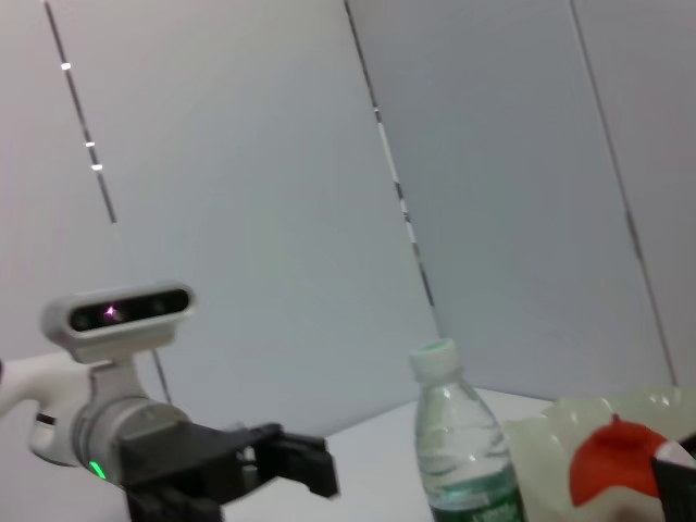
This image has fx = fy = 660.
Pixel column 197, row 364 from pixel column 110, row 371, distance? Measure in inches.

approximately 17.6in

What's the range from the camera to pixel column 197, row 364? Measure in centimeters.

approximately 88.5cm

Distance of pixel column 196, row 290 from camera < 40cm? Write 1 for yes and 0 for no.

0

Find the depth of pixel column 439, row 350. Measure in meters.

approximately 0.413m

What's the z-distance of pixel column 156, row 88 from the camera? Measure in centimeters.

approximately 87.2cm

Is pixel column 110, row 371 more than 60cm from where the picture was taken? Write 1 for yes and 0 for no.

0

